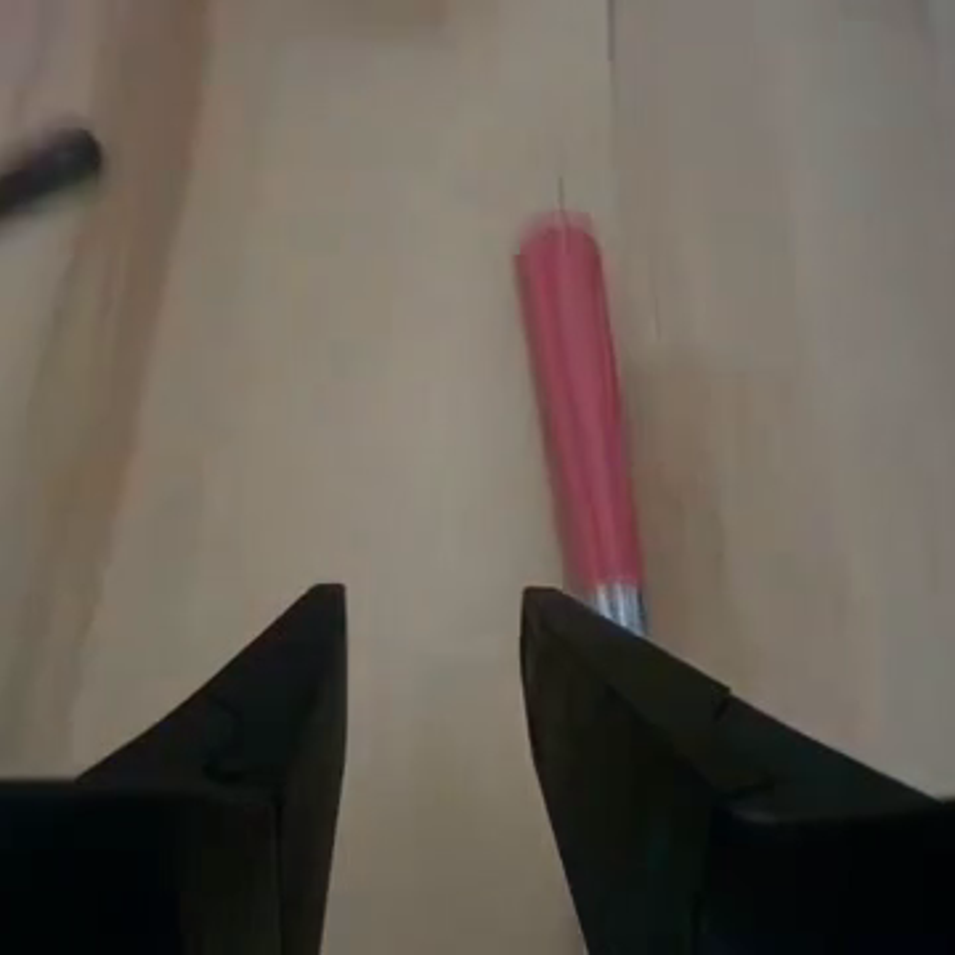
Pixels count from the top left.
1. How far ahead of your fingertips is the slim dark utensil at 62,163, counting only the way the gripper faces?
14.6 cm
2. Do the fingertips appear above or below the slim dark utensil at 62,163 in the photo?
below
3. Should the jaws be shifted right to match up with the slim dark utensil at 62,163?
no
